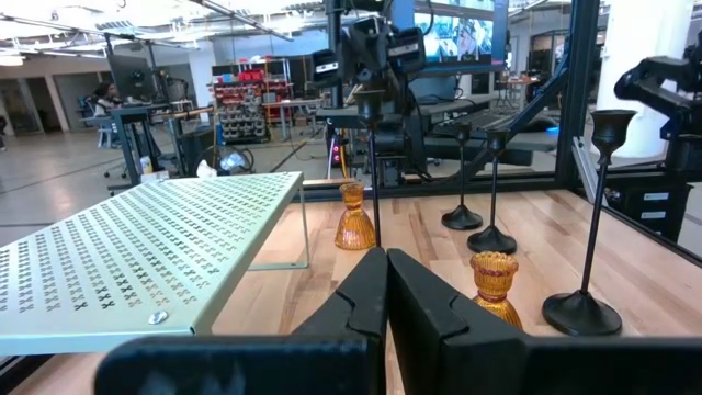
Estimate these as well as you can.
Input: Quick one: the spot at (285,44) or the spot at (264,191), which is farther out from the camera?
Output: The spot at (285,44)
Input: Could you estimate how far the spot at (42,164) is from the camera? (Unit: cm)
Output: About 381 cm
Input: How far away from the viewer does the spot at (314,153) sit? (Unit: cm)
Output: About 374 cm
Input: Quick one: depth of the spot at (533,33)? (Unit: cm)
Output: About 368 cm
